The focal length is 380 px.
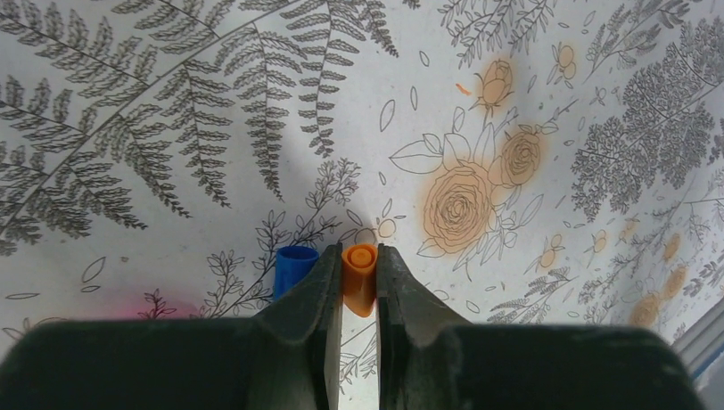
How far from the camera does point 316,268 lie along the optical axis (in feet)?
0.362

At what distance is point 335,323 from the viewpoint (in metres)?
0.074

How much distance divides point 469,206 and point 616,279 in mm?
153

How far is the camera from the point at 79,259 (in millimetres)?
114

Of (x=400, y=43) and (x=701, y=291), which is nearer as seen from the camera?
(x=400, y=43)

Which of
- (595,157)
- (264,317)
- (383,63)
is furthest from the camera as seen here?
(595,157)

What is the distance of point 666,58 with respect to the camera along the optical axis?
21.4 centimetres

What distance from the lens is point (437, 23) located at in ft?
0.476

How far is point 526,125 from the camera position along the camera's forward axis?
0.179 meters

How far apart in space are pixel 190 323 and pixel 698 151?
33.7cm

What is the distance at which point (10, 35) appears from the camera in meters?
0.095

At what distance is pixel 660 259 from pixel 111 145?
0.339 metres

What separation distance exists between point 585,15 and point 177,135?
186 mm

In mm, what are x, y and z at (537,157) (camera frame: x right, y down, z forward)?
(87, -24, 188)

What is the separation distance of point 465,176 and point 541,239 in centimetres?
7.0

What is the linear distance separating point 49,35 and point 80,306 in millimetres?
77

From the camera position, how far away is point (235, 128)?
124mm

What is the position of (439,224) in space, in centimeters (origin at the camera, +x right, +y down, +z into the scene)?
(3.5, 0.9, 17.1)

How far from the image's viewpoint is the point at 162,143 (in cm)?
11.6

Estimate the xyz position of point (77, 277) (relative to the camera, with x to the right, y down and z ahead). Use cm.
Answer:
(-8.5, 2.2, 11.5)

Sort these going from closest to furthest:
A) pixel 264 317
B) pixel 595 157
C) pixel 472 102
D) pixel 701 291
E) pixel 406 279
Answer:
pixel 264 317 → pixel 406 279 → pixel 472 102 → pixel 595 157 → pixel 701 291

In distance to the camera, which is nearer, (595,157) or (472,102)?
(472,102)

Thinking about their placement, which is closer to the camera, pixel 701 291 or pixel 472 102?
pixel 472 102
